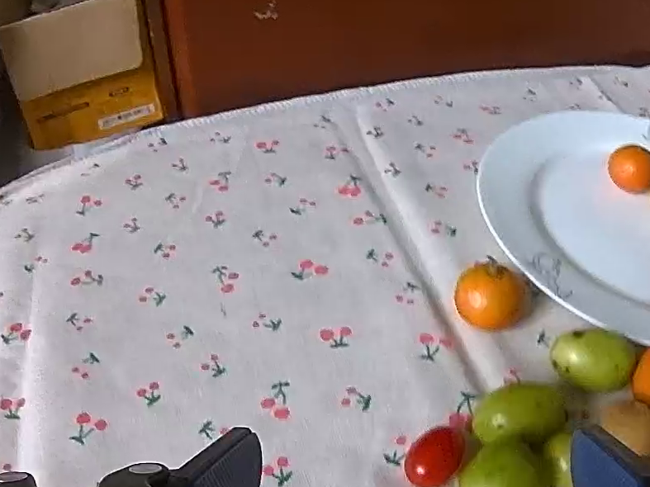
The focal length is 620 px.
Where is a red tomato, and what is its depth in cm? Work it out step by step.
Pixel: (434, 456)
Endpoints: (412, 483), (460, 429)
Size in pixels = √((460 - 412)² + (483 - 429)²) = 72 px
Real size ≈ 2.7 cm
Depth = focal length × real size / size in pixels = 620 × 2.7 / 72 = 23.2 cm
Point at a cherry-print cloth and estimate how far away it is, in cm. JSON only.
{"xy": [187, 262], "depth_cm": 29.9}
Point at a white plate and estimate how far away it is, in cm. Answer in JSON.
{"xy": [508, 205], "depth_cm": 32.3}
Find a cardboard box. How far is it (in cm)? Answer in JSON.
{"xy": [79, 65], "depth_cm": 43.3}
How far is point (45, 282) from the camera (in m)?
0.279
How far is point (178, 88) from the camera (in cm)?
37.7
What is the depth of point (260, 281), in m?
0.293
